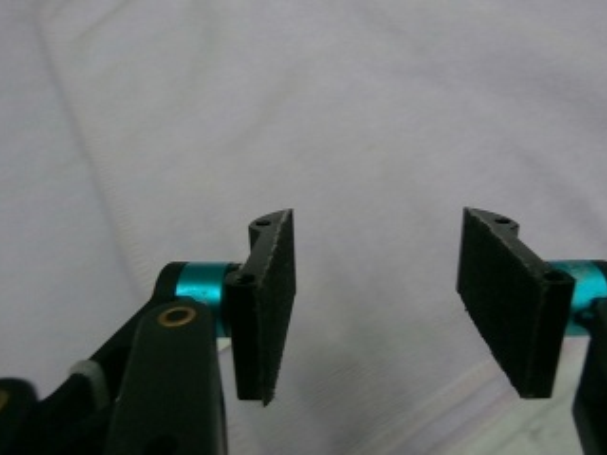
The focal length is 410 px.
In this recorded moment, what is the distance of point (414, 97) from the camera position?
204 mm

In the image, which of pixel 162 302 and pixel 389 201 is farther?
pixel 389 201

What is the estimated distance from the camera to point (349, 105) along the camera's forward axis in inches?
8.09

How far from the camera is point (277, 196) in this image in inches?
7.19

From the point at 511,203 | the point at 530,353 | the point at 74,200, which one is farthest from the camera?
the point at 74,200

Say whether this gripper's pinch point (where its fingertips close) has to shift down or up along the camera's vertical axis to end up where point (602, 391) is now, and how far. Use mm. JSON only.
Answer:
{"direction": "down", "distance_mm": 19}

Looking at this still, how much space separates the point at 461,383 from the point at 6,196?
8.26 inches

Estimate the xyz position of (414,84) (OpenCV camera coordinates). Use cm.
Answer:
(5.8, -7.4, 20.9)

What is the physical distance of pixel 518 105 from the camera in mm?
196

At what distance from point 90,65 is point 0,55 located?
5.7 cm

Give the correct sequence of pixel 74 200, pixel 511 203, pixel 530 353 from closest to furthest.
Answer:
1. pixel 530 353
2. pixel 511 203
3. pixel 74 200

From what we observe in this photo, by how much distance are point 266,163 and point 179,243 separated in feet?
0.172

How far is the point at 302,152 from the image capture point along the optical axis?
0.193 m

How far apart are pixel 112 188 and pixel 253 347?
0.486 ft

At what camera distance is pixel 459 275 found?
10.2 cm

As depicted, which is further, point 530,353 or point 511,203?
point 511,203

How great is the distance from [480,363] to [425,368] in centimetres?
1.9

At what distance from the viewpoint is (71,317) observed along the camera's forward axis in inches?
6.47

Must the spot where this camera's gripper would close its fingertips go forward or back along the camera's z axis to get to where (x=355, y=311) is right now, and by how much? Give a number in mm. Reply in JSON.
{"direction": "forward", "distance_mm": 42}

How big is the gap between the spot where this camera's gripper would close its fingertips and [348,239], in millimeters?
57

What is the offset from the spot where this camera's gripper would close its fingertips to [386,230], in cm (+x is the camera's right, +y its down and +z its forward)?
(1.7, -0.5, 5.7)

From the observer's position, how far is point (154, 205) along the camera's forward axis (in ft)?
0.612

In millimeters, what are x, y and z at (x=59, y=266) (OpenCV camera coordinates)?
(-99, 16, 176)

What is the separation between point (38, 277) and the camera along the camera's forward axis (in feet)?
0.573

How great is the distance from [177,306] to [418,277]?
108 mm

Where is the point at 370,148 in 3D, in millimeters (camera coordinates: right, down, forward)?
(32, -37, 191)

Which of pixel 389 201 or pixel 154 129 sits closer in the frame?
pixel 389 201
